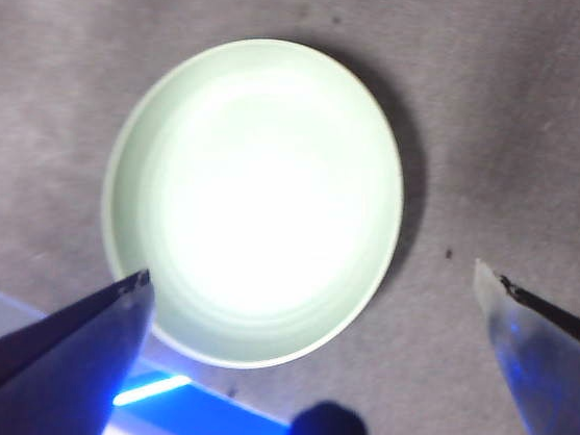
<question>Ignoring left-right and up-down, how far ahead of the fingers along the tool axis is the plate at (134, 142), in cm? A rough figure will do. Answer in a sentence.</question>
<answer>Depth-wise, along the approach, the plate at (134, 142) lies in front of the fingers by 19 centimetres.</answer>
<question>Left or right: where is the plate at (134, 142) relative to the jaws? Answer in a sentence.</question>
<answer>The side of the gripper that the plate at (134, 142) is on is the left.</answer>
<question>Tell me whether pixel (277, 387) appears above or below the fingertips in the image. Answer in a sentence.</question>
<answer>In the image, pixel (277, 387) is below the fingertips.</answer>
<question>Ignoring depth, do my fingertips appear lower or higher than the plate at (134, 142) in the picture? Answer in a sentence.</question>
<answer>The fingertips are lower in the picture.</answer>
